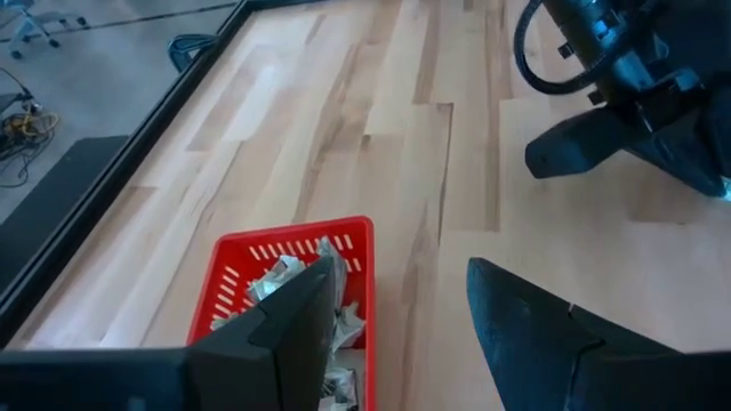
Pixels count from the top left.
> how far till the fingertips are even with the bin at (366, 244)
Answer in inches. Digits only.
4.4
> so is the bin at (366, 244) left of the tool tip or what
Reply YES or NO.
YES
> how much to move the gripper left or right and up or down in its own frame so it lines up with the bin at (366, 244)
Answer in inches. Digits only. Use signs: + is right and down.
[-0.5, 1.7]
